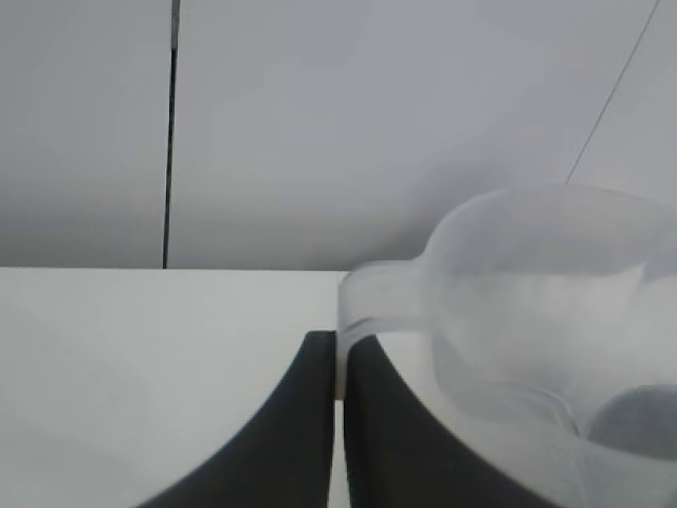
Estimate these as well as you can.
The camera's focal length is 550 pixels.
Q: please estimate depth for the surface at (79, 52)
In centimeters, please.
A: 39.6
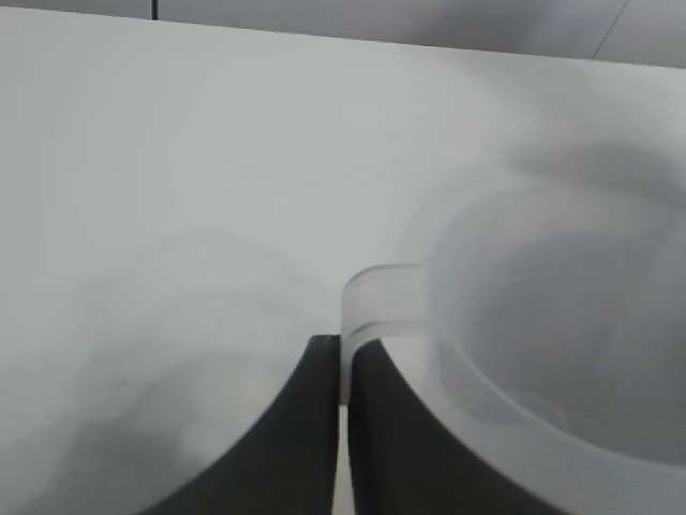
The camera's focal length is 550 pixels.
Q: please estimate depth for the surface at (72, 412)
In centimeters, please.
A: 17.1
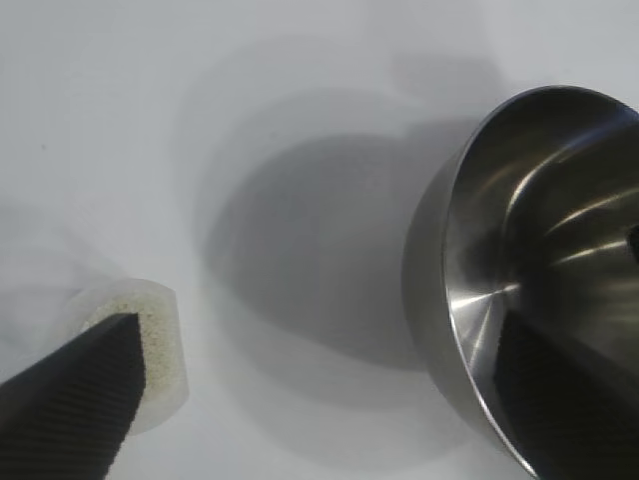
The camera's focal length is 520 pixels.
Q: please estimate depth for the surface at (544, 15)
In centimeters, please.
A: 47.5
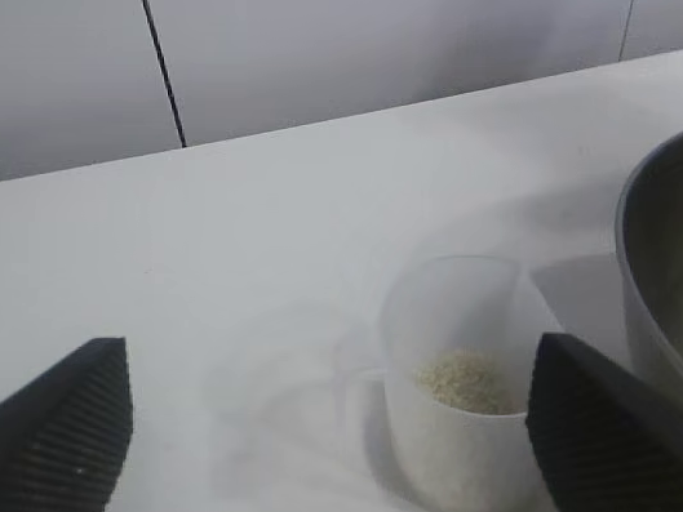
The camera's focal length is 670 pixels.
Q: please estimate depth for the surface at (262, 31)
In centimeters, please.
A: 52.2
